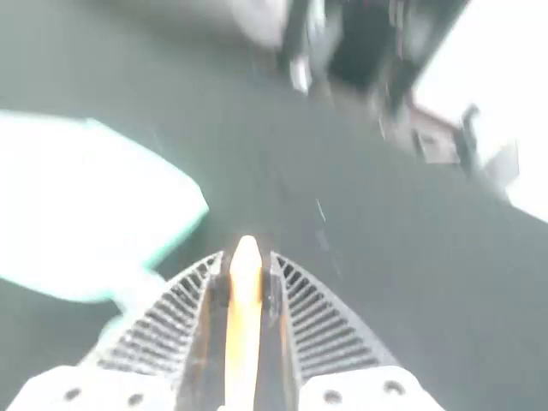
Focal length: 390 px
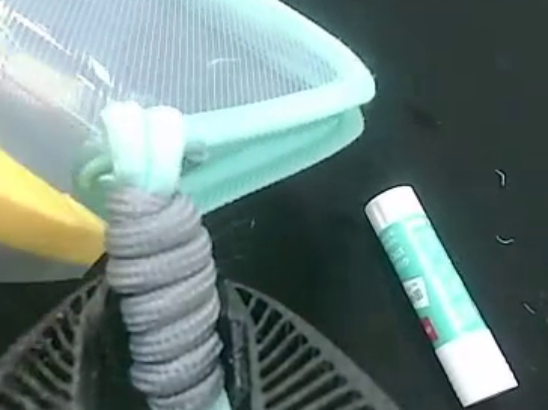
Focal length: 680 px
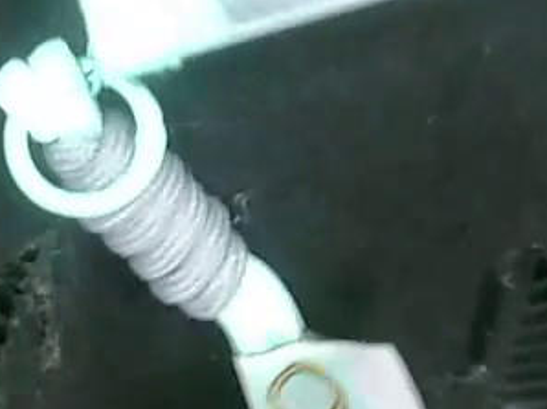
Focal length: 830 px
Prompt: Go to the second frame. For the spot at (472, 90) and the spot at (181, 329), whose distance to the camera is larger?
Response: The spot at (472, 90).

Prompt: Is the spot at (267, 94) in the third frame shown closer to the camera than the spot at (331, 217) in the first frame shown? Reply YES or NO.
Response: YES.

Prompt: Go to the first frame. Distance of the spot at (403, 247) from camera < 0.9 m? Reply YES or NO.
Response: YES.

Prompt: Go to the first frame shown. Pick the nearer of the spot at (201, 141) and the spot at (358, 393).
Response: The spot at (358, 393).

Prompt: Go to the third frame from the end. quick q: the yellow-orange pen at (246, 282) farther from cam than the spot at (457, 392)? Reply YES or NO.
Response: NO.

